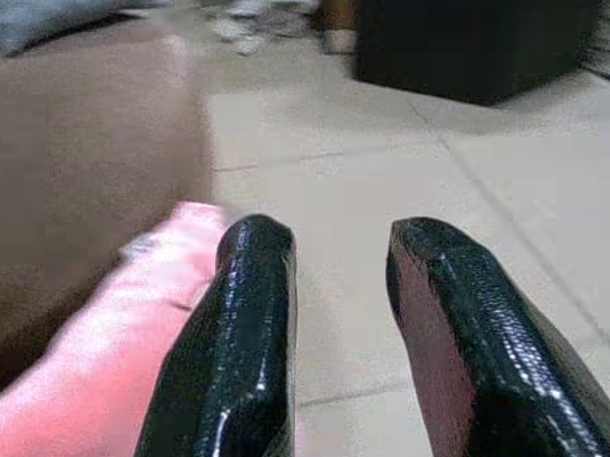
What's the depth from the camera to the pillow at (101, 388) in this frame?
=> Approximately 33.8 centimeters.
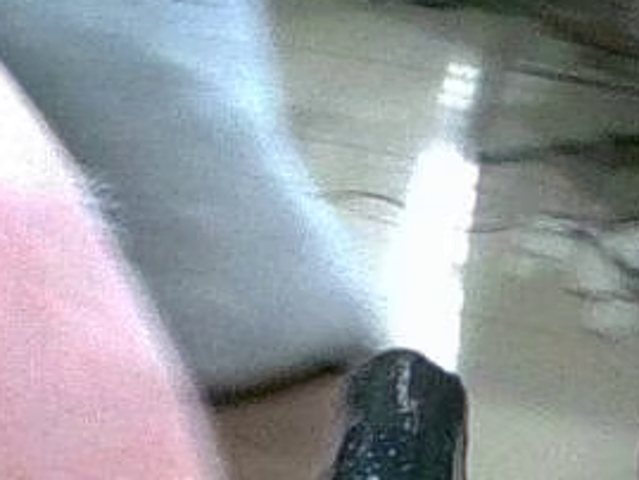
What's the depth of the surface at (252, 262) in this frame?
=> Approximately 71.8 centimeters.
